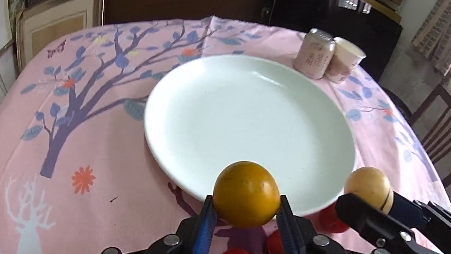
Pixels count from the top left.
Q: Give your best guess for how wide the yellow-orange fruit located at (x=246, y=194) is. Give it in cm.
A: 3.5
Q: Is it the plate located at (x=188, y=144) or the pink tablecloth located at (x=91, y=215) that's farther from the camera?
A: plate
